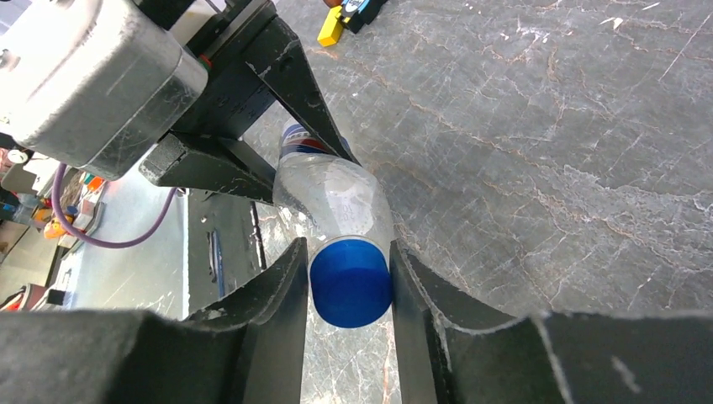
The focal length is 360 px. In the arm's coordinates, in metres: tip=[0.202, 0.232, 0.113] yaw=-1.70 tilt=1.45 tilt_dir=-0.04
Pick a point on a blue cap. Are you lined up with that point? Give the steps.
Blue cap: pixel (350, 278)
Where the gripper would land if lowered straight down: (350, 244)
Offset right in the image ~ 0.011 m
Offset up in the image ~ -0.020 m
Image right, in the arm's axes = (cos(yaw), sin(yaw)) = (cos(-1.70), sin(-1.70)) = (-0.129, -0.992)
Image up, in the arm's axes = (-sin(yaw), cos(yaw)) = (0.992, -0.129)
Move = offset right * image right + offset up * image up = 0.011 * (-0.129, -0.992) + (-0.020) * (0.992, -0.129) = (-0.021, -0.008) m
New position = tip + move = (0.202, 0.232) + (-0.021, -0.008) = (0.181, 0.224) m
Length of the move = sqrt((-0.021)**2 + (-0.008)**2) = 0.022 m
Lined up (within 0.02 m)? 0.022 >= 0.02, so no
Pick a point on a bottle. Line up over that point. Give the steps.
Bottle: pixel (328, 194)
Where the gripper would land if lowered straight down: (350, 244)
Offset right in the image ~ -0.007 m
Offset up in the image ~ 0.023 m
Image right, in the arm's axes = (cos(yaw), sin(yaw)) = (cos(-1.70), sin(-1.70)) = (-0.129, -0.992)
Image up, in the arm's axes = (-sin(yaw), cos(yaw)) = (0.992, -0.129)
Move = offset right * image right + offset up * image up = -0.007 * (-0.129, -0.992) + 0.023 * (0.992, -0.129) = (0.024, 0.004) m
New position = tip + move = (0.202, 0.232) + (0.024, 0.004) = (0.226, 0.236) m
Length of the move = sqrt(0.024**2 + 0.004**2) = 0.024 m
Lined up already (within 0.02 m)? 0.024 >= 0.02, so no
